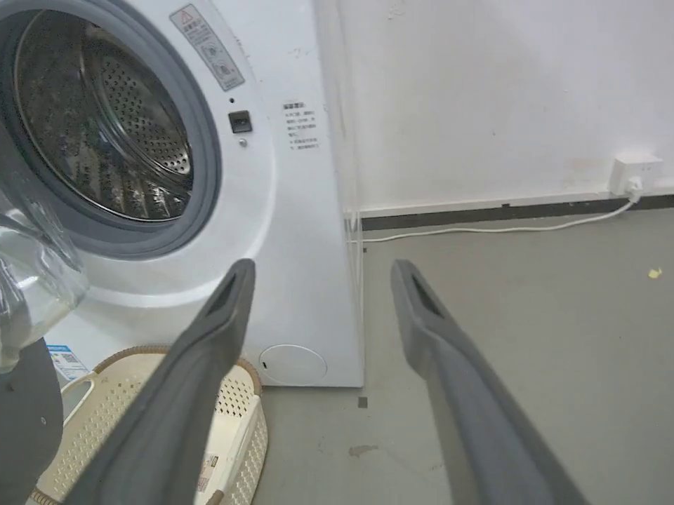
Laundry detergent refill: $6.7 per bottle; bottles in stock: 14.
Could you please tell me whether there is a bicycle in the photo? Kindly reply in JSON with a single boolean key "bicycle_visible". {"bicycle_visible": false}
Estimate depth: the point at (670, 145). 84.7 cm.
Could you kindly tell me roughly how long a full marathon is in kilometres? About 42.2 kilometres.
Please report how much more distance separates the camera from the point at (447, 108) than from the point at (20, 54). 44.6 cm.
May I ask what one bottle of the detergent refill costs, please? $6.7
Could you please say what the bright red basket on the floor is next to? The basket is cream, not red; it's by the washing machine.
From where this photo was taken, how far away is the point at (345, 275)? 44.5 cm.
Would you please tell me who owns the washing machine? Sorry, the photo can't show that.
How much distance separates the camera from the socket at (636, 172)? 85.9 cm.
